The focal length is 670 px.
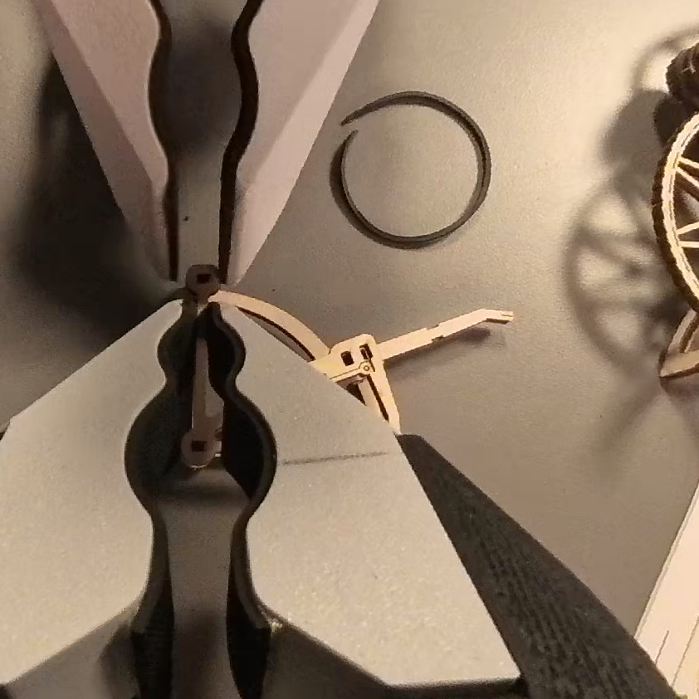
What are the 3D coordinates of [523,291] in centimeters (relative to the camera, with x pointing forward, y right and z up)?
(18.2, 4.0, 1.4)

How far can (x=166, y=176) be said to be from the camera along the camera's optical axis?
0.126 m

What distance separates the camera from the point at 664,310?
7.54 inches

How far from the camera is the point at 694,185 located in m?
0.182

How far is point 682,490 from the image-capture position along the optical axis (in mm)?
180

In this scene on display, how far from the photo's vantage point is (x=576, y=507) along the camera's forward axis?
17.1 centimetres

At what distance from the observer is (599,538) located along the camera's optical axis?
0.559ft

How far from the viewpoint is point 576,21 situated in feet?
0.686

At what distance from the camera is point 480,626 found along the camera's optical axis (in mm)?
73

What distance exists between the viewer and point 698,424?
0.609 ft
